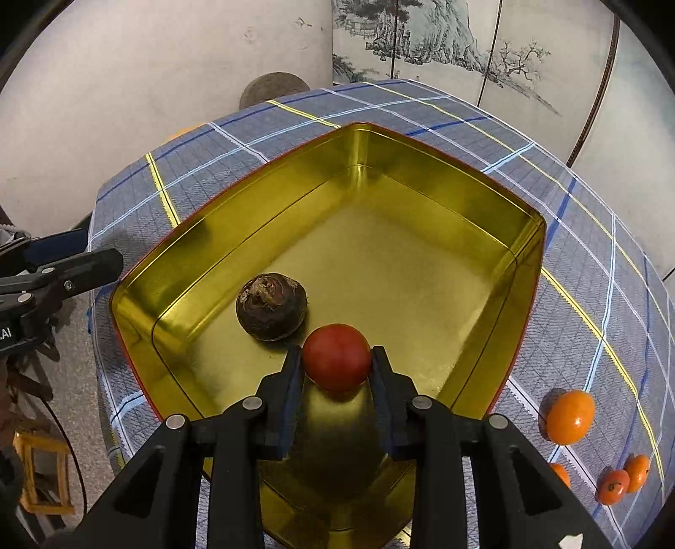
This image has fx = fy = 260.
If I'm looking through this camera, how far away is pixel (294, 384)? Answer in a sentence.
The depth of pixel (294, 384) is 89 millimeters.
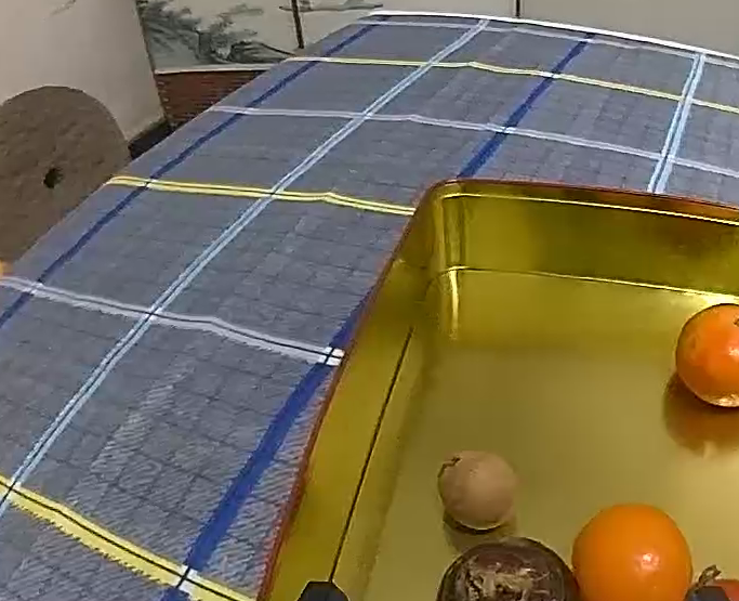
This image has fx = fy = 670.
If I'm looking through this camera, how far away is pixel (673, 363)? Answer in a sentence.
The depth of pixel (673, 363) is 243 millimeters.
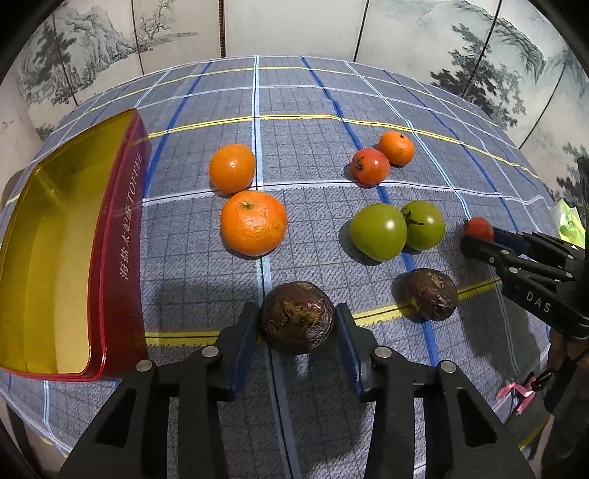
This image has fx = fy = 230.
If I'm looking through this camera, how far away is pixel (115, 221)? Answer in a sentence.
The depth of pixel (115, 221) is 106 millimeters.
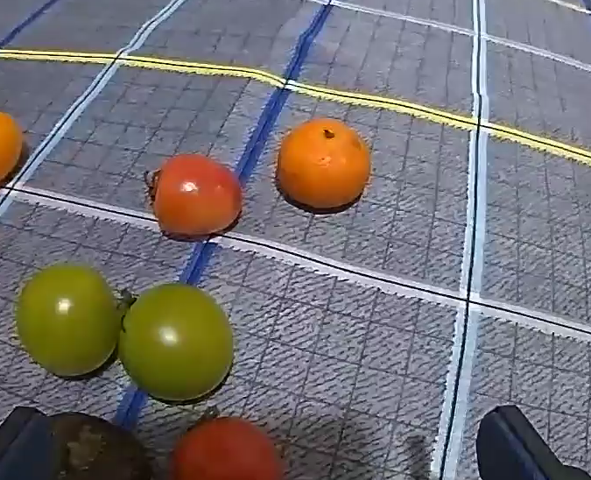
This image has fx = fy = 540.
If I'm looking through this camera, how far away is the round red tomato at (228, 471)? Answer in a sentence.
The depth of the round red tomato at (228, 471) is 131 millimeters.
